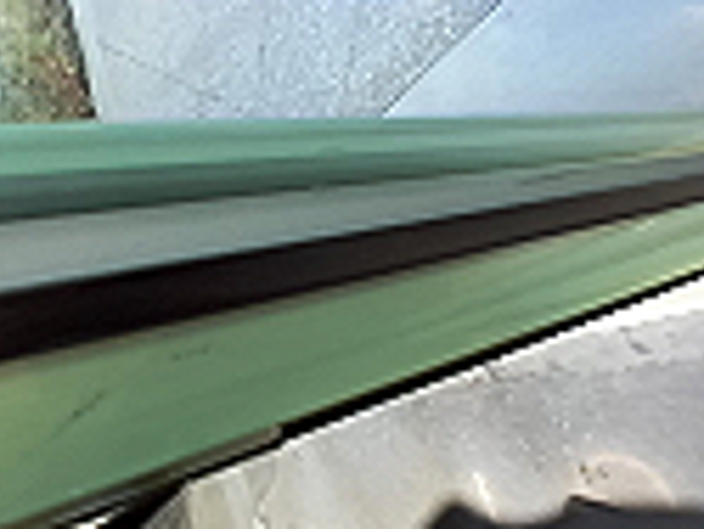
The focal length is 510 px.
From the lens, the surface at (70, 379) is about 128 mm away.
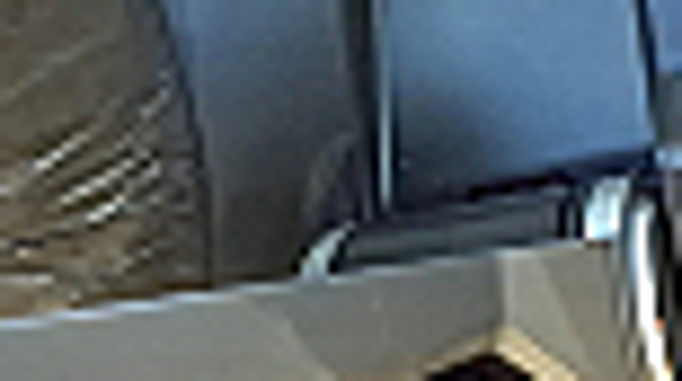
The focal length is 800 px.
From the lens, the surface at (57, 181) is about 296 mm away.
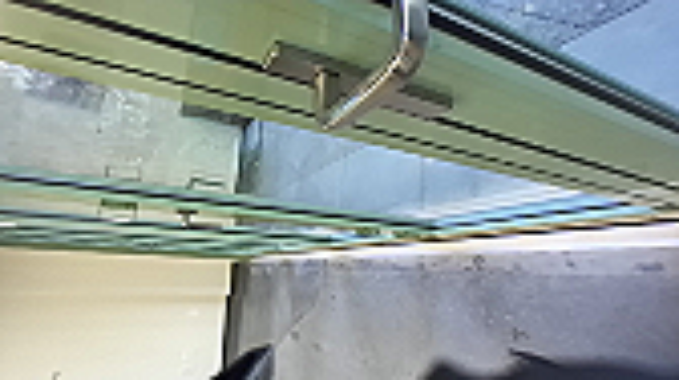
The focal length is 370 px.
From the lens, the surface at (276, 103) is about 384 mm away.
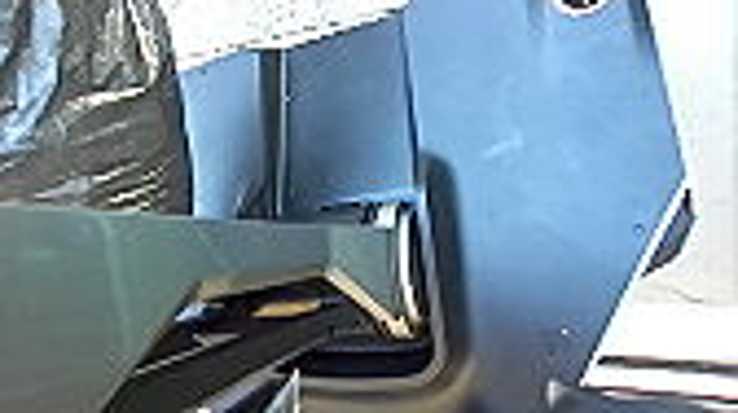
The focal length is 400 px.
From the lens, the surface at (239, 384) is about 181 mm away.
